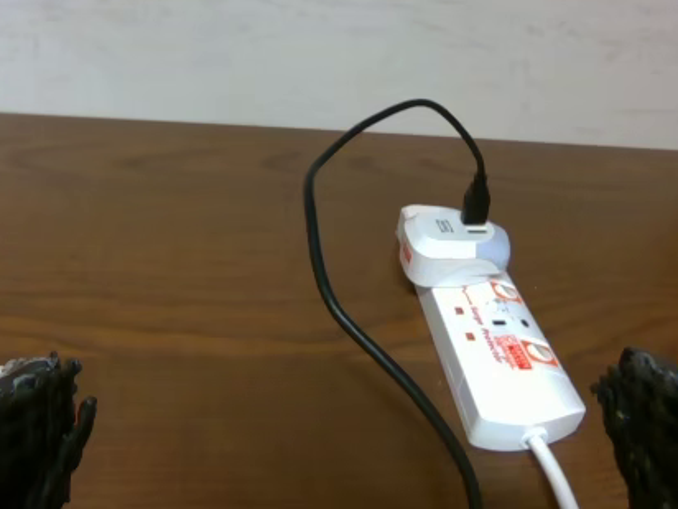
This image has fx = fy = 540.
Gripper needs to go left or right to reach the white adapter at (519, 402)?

Right.

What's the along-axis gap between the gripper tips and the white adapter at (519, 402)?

Approx. 14 cm.

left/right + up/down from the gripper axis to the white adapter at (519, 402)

Right: 10 cm and down: 13 cm.

